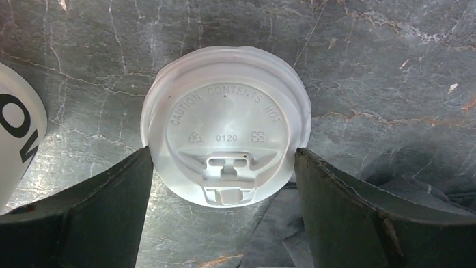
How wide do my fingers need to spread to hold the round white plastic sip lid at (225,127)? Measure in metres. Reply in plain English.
0.083 meters or so.
